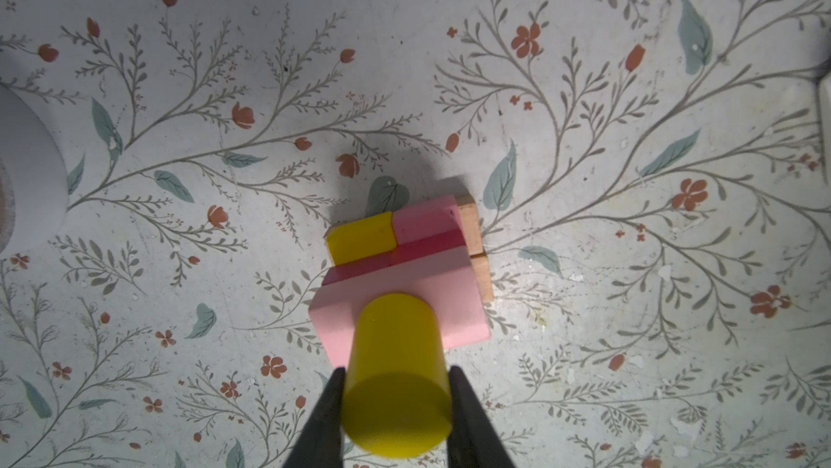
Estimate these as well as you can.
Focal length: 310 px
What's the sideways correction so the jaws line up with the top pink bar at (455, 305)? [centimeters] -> right 2.1 centimeters
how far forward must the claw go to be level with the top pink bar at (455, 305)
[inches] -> 0.7 inches
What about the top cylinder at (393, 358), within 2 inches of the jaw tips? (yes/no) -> yes
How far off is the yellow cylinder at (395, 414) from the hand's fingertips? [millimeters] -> 17 millimeters
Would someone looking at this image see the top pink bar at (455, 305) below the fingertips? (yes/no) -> no
